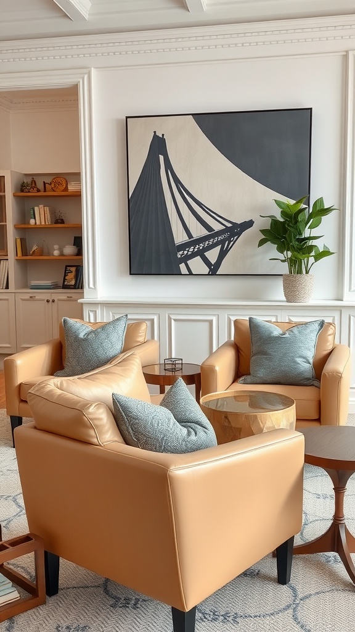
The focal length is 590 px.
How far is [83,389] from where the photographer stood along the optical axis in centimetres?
209

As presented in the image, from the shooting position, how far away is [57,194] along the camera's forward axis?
6246mm

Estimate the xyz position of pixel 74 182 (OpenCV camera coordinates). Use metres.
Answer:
(-1.11, -1.42, 6.27)

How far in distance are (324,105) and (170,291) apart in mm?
1884

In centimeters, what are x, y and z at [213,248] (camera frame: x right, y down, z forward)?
(29, -55, 473)

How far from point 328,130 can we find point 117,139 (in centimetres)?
169

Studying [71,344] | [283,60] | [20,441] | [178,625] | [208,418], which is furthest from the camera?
[283,60]

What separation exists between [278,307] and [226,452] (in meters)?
2.79

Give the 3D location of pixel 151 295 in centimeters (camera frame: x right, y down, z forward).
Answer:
(-22, -17, 492)

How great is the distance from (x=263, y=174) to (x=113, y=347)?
190 cm

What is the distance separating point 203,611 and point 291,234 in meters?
2.89

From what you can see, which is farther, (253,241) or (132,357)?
(253,241)

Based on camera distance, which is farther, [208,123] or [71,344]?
[208,123]

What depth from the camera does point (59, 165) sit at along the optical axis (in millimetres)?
6508

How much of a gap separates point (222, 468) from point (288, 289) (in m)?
2.86

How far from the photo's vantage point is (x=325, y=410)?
3221mm

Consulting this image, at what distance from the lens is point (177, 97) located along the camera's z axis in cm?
469

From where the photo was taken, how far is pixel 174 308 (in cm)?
465

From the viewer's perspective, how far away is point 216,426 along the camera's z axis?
7.93 feet

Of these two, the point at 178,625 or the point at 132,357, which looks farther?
the point at 132,357

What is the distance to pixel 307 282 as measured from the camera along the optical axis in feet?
14.4

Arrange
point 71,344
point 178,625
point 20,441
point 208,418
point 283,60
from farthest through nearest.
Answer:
point 283,60
point 71,344
point 208,418
point 20,441
point 178,625

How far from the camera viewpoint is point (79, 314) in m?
6.30
